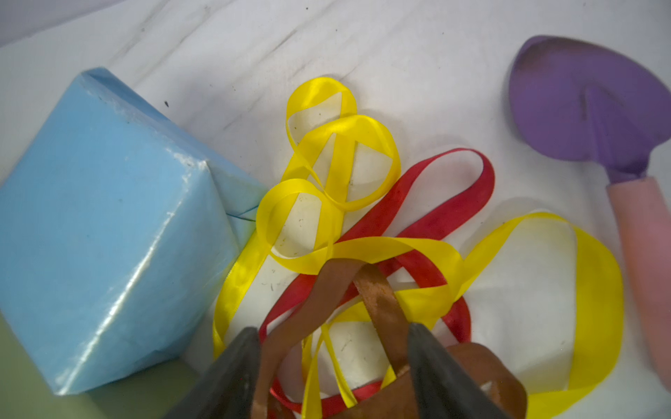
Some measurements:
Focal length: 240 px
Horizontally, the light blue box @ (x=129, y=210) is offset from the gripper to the left.
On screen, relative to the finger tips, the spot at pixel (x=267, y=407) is lower.
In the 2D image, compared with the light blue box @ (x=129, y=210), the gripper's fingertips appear lower.
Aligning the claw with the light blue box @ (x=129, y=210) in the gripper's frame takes 11 centimetres to the left and 3 centimetres up.
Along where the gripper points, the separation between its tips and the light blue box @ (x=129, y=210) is 5 centimetres.
